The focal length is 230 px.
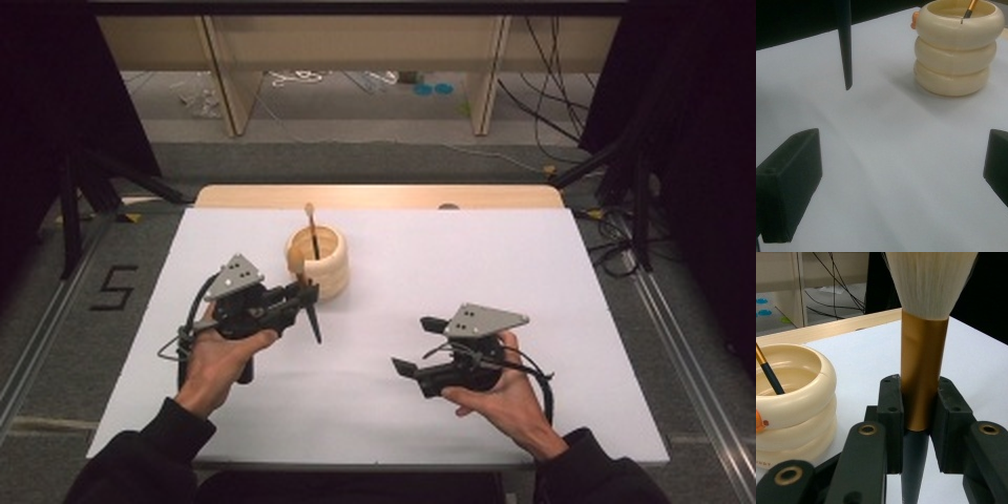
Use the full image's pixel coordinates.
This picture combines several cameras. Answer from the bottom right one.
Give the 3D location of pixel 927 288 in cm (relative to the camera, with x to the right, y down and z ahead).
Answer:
(1.4, -2.7, 6.7)

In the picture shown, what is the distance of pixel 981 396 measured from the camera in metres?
0.32

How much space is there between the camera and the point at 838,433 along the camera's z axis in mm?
332

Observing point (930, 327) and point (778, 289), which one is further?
point (778, 289)

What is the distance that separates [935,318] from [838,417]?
1.010 ft

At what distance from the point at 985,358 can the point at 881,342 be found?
23.1 centimetres

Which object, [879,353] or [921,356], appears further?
[879,353]

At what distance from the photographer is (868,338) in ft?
1.82

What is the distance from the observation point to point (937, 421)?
0.293 ft

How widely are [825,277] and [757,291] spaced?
43.5 centimetres

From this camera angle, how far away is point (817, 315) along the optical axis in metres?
1.67

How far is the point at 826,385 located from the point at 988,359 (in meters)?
0.28

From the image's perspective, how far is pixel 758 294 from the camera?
1.39 m

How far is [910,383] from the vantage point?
8.7 centimetres

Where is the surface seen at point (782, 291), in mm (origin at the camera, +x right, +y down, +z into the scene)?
(-615, -539, 1449)

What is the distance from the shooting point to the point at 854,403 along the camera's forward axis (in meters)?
0.38

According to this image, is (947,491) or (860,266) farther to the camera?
(860,266)

